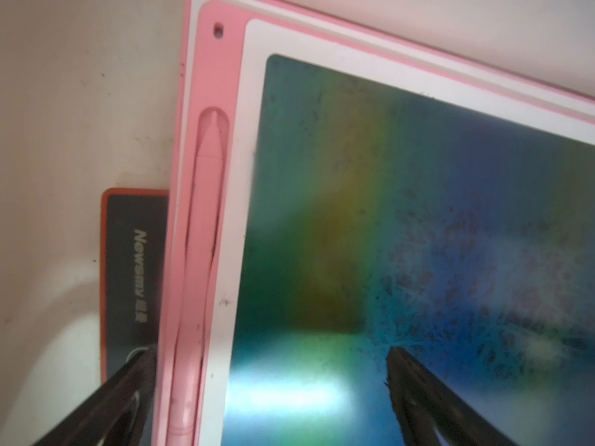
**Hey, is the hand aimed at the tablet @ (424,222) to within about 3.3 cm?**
no

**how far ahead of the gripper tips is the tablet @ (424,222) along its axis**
roughly 3.5 cm

